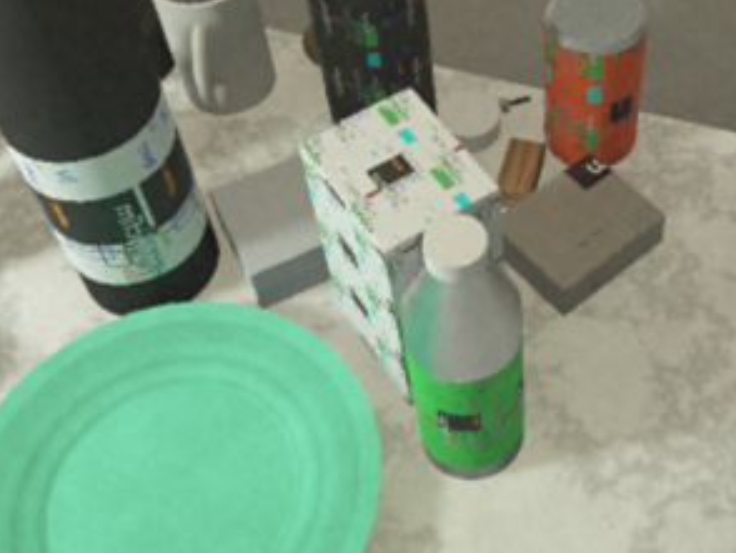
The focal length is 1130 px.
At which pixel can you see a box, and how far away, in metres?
(579,233), 0.711 metres

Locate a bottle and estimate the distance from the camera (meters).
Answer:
(464,354), 0.549 meters

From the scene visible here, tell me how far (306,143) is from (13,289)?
271 mm

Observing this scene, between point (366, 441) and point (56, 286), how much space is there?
9.69 inches

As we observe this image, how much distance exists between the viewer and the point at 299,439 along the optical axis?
2.243ft

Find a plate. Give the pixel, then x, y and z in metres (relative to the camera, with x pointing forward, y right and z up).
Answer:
(161, 509), at (0.673, -0.113, -0.129)

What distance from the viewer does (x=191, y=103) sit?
33.72 inches

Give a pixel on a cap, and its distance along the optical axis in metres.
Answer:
(471, 118), 0.794 metres

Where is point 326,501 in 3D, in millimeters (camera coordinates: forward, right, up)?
(655, -21, -124)

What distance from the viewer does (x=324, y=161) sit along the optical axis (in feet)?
1.965

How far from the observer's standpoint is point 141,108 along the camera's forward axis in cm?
62.5

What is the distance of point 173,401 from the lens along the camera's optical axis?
71.1 centimetres

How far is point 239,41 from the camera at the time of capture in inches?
31.26

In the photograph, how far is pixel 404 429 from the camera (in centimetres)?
68.6

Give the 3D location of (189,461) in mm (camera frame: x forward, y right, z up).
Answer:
(688, -101, -105)

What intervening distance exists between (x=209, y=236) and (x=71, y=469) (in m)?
0.160

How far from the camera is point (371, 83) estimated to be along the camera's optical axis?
73.3cm
